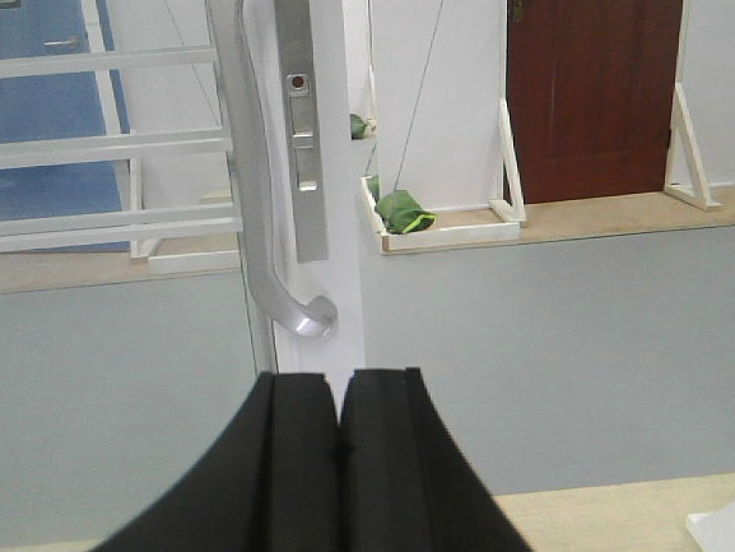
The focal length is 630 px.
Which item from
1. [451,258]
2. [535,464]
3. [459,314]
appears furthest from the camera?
[451,258]

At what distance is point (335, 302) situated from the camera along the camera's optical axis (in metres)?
0.552

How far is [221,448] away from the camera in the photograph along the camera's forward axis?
0.301 ft

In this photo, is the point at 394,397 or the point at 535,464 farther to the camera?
the point at 535,464

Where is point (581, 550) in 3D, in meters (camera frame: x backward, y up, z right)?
(-1.252, -0.520, 0.405)

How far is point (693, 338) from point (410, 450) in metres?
2.089

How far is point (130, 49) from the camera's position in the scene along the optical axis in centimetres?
48.5

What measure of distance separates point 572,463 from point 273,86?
1.280m

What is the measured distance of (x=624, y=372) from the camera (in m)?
1.803

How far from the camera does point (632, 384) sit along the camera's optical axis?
1.748 metres

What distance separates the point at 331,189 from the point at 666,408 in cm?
143.1

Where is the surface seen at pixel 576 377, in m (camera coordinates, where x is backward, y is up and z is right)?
(-1.792, -0.280, 0.574)

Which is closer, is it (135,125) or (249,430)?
(249,430)

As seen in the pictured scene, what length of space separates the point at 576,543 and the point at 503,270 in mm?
1355

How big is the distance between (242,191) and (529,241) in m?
2.412

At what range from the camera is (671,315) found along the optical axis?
2078 mm

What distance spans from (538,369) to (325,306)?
142.5cm

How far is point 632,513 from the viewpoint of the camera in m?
1.330

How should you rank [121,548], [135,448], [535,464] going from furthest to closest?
[535,464] → [135,448] → [121,548]

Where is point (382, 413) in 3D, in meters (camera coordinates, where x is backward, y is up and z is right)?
(-0.099, -0.021, 0.002)

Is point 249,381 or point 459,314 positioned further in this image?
point 459,314

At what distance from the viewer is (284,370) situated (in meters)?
0.563

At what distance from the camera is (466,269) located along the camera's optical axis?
8.369 ft
